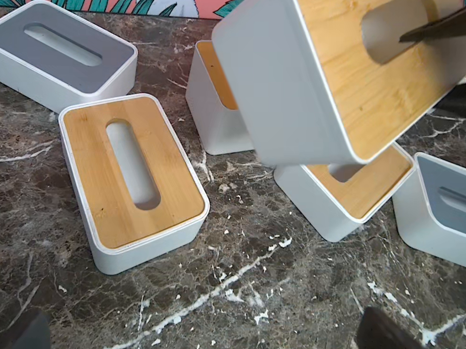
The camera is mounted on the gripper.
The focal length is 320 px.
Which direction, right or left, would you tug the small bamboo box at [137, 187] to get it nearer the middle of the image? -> right
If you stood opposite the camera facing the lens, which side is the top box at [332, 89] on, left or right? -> left
